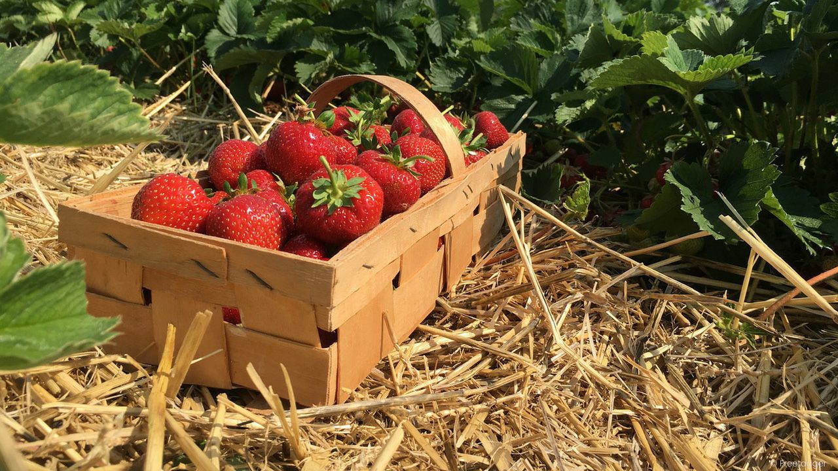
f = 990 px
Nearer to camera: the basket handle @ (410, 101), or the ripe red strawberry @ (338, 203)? The ripe red strawberry
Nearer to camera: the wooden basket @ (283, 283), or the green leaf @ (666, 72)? The wooden basket
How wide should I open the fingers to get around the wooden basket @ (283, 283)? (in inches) About 6.4 in
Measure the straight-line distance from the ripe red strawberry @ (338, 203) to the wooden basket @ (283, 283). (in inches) About 2.2 in
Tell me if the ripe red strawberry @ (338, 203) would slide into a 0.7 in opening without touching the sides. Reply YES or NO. NO
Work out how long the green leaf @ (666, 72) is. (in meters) About 0.100 m
